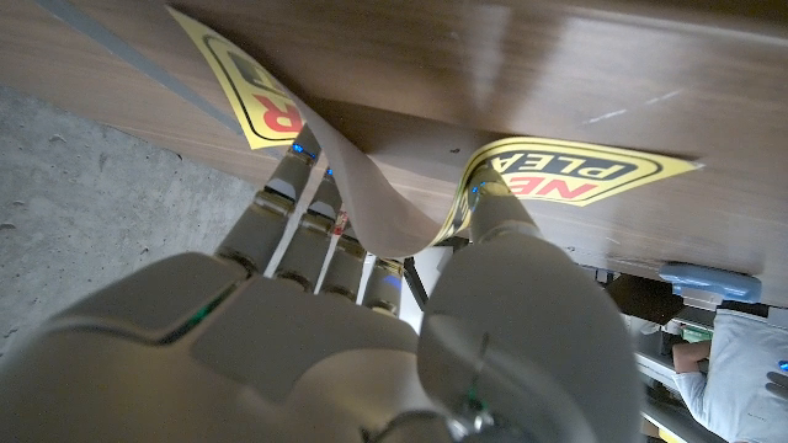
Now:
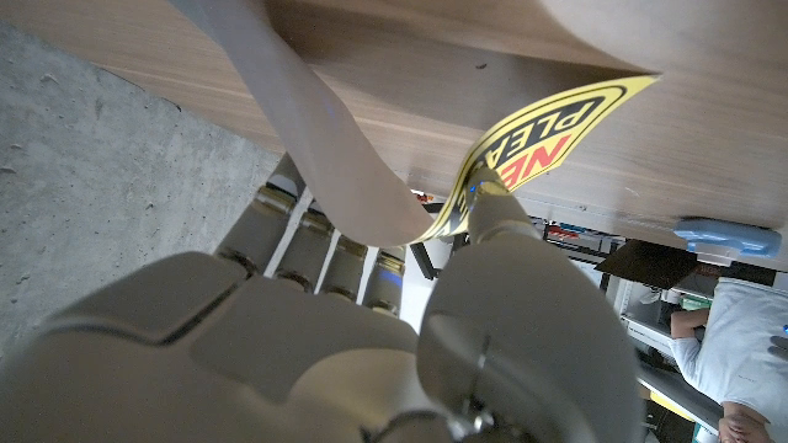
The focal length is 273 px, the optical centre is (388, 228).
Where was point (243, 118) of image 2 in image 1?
[241, 166]
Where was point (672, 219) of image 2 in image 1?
[657, 262]
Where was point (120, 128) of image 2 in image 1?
[121, 178]
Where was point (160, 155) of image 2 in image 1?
[159, 201]
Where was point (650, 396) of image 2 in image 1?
[659, 434]
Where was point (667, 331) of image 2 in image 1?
[671, 364]
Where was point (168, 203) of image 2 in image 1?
[163, 247]
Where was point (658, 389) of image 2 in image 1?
[666, 426]
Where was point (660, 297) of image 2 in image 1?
[660, 327]
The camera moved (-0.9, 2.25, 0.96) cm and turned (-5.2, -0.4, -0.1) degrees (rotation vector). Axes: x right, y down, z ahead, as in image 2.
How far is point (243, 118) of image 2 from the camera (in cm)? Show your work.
In image 1: (241, 166)
Lens distortion: small, but non-square pixels can throw off triangulation
Estimated depth ≈ 38.1 cm
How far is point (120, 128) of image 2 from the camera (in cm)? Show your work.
In image 1: (121, 178)
Lens distortion: small, but non-square pixels can throw off triangulation
Estimated depth ≈ 33.1 cm
